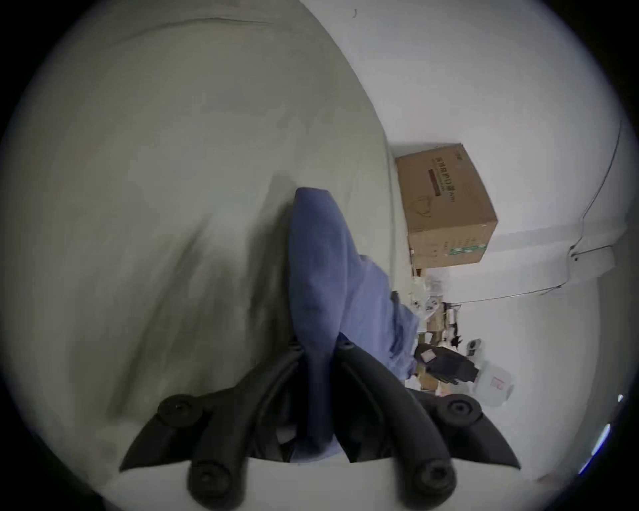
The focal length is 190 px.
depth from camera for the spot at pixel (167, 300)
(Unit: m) 0.056 m
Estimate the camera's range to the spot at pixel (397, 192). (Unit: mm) 707 mm
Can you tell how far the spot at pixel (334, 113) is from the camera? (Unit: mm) 232 mm
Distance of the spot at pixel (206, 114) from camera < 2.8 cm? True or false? false
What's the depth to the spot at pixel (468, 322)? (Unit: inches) 94.4 in
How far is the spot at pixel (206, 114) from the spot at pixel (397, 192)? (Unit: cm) 76.2 cm
